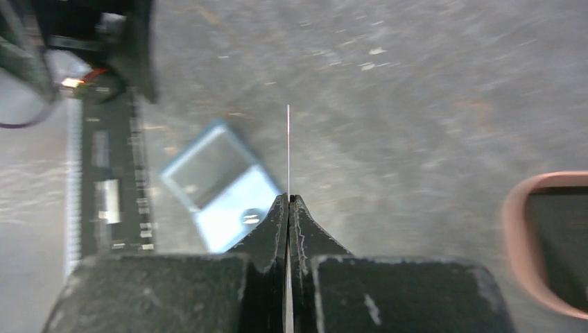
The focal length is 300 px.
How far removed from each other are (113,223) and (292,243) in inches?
15.85

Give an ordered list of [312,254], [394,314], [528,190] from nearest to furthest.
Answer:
[394,314] → [312,254] → [528,190]

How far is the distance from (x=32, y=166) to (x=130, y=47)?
1.236 ft

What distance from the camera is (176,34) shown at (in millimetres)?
519

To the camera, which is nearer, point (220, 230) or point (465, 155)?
point (465, 155)

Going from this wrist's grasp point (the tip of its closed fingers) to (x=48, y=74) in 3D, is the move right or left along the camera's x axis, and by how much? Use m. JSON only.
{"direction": "left", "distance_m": 0.176}

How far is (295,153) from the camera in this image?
0.352 meters

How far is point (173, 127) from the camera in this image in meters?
0.436

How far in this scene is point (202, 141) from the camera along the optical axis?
0.358m

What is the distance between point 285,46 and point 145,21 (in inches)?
7.41

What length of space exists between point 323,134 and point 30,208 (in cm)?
47.7

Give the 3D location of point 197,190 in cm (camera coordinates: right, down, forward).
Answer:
(-11.4, 2.7, 35.8)

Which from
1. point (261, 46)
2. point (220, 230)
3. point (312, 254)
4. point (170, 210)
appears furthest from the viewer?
point (261, 46)

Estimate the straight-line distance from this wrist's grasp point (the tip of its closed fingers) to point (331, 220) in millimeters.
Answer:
169

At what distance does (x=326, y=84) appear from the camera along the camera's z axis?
375mm

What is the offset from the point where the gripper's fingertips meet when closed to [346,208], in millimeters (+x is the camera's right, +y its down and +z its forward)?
(57, 25, 159)

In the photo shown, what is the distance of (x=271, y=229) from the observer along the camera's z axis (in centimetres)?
9.7

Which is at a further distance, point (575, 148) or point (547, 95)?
point (547, 95)

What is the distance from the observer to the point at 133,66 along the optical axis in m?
0.298

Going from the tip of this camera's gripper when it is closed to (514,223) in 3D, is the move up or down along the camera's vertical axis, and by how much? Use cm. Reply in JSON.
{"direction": "down", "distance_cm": 2.9}

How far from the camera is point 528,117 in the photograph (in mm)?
283

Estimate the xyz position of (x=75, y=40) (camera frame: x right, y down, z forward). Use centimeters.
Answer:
(-21.0, -12.3, 28.7)

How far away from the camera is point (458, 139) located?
297 millimetres

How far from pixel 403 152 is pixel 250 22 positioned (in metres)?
0.318

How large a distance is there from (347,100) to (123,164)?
0.336 meters

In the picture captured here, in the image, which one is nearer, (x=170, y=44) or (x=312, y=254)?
(x=312, y=254)

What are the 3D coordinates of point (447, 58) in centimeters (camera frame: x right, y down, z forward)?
(17.4, -12.2, 33.3)
